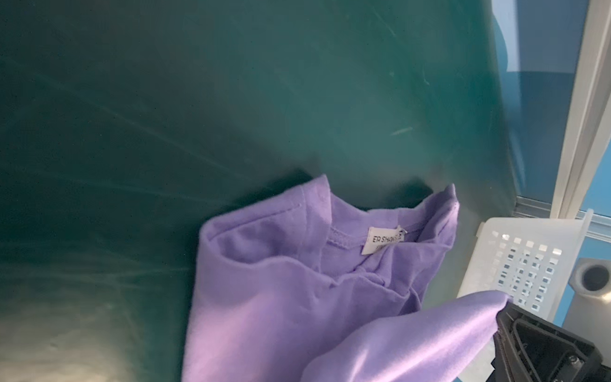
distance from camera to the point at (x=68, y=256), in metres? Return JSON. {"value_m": 0.080}
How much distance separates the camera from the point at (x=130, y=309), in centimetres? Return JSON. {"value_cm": 9.4}
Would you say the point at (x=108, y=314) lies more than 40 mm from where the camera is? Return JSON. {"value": true}
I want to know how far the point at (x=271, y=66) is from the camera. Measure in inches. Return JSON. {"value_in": 4.3}
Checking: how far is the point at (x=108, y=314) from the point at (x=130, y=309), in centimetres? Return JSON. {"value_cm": 0.6}
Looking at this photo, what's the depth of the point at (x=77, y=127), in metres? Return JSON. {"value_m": 0.077}
